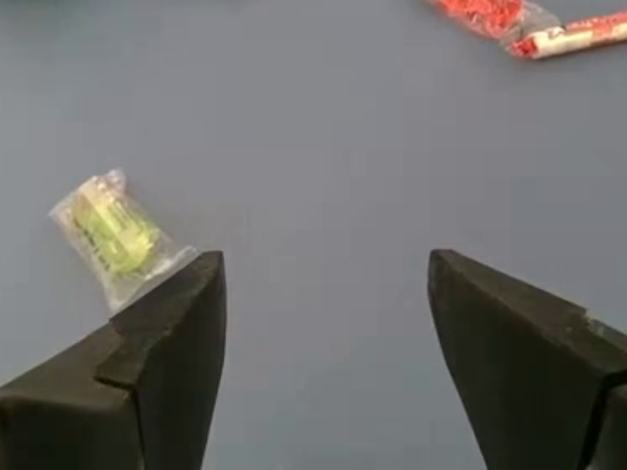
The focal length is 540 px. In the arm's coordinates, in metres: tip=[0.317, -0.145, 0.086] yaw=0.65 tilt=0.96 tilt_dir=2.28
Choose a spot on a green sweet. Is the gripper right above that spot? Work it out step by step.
Green sweet: at (111, 229)
Where the gripper would land: (330, 394)
Gap right in the image ≈ -0.085 m
Gap up in the image ≈ 0.065 m
Image right, in the arm's axes = (cos(yaw), sin(yaw)) = (cos(0.65), sin(0.65)) = (0.796, 0.605)
Image up, in the arm's axes = (-sin(yaw), cos(yaw)) = (-0.605, 0.796)
Move = gap right × image right + gap up × image up = -0.085 × (0.796, 0.605) + 0.065 × (-0.605, 0.796) = (-0.107, 0.000) m
New position = tip + move = (0.317, -0.145) + (-0.107, 0.000) = (0.210, -0.145) m
Distance to move = √((-0.107)² + 0.000²) = 0.107 m
Lined up (within 0.02 m)? 0.107 ≥ 0.02, so no
